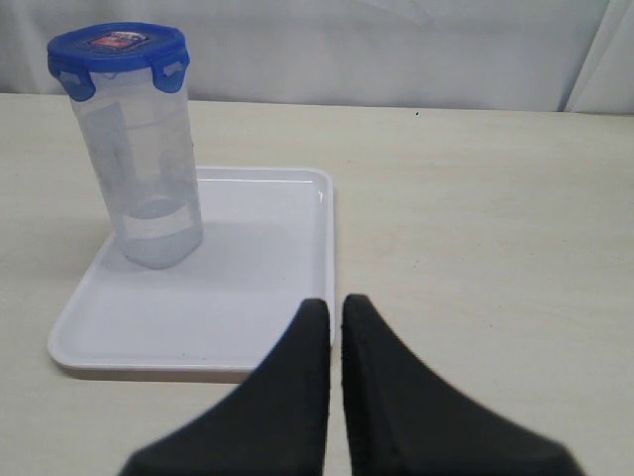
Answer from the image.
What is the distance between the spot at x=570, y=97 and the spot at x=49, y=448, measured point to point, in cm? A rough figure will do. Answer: Somewhere around 68 centimeters.
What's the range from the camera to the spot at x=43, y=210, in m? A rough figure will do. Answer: I'd estimate 0.47 meters.
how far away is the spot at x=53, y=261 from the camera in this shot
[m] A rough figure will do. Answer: 0.41 meters from the camera.
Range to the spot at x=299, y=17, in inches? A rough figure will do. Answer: It's about 24 inches away.
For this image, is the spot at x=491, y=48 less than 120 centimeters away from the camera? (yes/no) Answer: yes
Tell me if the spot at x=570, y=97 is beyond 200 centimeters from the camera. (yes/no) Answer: no
